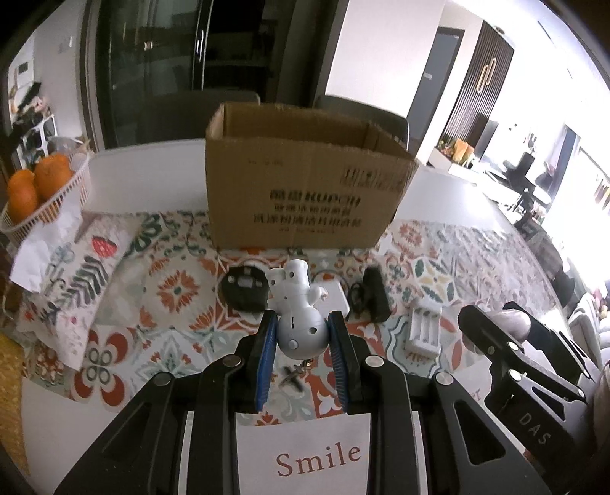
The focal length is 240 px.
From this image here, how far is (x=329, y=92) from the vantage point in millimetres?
1119

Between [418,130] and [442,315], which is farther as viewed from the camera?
[418,130]

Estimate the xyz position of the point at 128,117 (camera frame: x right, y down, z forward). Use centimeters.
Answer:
(-116.1, -95.0, 102.1)

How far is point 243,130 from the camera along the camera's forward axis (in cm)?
30.0

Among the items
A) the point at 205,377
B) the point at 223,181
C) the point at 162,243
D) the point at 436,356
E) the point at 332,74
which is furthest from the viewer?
the point at 332,74

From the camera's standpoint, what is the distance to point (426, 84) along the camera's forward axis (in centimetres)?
249.2

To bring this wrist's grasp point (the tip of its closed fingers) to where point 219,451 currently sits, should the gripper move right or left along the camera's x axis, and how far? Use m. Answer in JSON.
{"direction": "left", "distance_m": 0.020}

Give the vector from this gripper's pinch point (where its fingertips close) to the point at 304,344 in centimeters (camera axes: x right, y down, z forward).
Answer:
(0.1, 0.6, -2.4)

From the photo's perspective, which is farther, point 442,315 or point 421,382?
point 442,315

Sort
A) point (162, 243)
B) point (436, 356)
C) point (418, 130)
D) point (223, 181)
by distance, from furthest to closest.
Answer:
point (418, 130) → point (162, 243) → point (436, 356) → point (223, 181)

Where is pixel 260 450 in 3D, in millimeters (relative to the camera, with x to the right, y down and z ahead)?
(-38, 173, 157)

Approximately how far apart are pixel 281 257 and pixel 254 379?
0.782 feet

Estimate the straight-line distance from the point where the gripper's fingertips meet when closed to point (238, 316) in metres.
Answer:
0.13

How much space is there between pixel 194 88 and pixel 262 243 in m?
1.37

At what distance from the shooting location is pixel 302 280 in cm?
12.0

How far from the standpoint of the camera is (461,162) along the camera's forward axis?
6.734ft

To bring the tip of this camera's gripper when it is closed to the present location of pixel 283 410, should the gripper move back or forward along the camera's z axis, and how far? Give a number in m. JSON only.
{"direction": "forward", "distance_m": 0.057}

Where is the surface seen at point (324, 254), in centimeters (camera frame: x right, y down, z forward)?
(3.0, -0.6, 32.2)

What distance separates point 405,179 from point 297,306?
210 mm

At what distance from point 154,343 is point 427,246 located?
0.44m

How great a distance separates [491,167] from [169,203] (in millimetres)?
3829

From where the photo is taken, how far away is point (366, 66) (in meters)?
0.99

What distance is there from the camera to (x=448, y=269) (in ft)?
1.17

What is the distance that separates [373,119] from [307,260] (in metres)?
0.69

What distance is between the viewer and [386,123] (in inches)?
28.02

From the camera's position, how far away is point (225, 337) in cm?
22.4

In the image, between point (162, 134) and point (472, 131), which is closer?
point (162, 134)
